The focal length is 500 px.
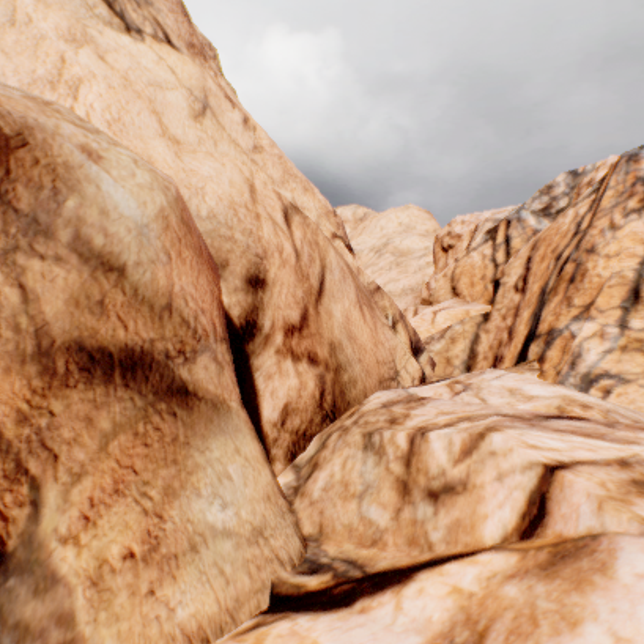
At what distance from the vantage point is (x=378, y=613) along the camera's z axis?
3.56 m

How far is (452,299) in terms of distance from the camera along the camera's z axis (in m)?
35.2

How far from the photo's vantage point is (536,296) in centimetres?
1991

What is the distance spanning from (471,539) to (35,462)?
3390 mm

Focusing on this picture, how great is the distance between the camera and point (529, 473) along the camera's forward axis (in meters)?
3.88

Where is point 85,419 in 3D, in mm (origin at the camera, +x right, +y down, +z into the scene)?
(-1879, 784, 4095)

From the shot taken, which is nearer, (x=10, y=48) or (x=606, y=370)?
(x=10, y=48)

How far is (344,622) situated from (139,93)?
827 cm

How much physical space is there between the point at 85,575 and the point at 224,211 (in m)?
5.64

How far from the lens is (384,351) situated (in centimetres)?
1004

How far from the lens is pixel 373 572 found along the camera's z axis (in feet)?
14.1

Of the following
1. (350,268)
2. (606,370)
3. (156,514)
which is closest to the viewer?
(156,514)

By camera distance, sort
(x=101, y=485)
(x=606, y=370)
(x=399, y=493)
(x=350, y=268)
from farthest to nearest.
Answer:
(x=606, y=370) > (x=350, y=268) > (x=399, y=493) > (x=101, y=485)

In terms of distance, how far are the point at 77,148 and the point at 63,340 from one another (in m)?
1.80

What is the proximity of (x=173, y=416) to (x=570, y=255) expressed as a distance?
57.2 feet

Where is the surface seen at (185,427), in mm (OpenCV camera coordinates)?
(-1326, 1034, 4961)

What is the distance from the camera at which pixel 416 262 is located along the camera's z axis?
145 feet

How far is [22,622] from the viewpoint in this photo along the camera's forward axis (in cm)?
311

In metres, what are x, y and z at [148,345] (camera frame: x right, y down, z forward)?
(-1.64, 0.23, 4.87)

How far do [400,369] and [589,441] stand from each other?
6.29 m

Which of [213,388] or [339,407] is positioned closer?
[213,388]

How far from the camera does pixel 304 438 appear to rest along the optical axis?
7704mm
